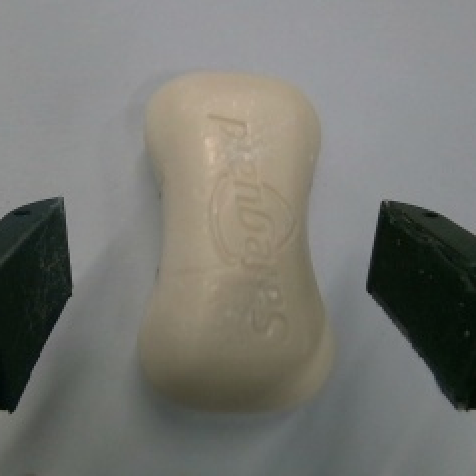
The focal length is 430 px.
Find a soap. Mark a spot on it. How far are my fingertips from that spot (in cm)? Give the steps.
Where the fingertips would meet: pixel (212, 218), depth ≈ 10.8 cm
Soap: pixel (236, 345), depth ≈ 10.3 cm
Ahead = object depth − fingertip depth = 10.3 − 10.8 = -0.5 cm
Right of the fingertips ≈ 0.5 cm
Down from the fingertips ≈ 3.0 cm
Straight-line distance = √(ahead² + right² + down²) = √((-0.5)² + 0.5² + 3.0²) = 3.1 cm
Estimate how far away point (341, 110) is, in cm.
15.5
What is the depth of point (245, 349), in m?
0.103
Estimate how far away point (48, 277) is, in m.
0.093
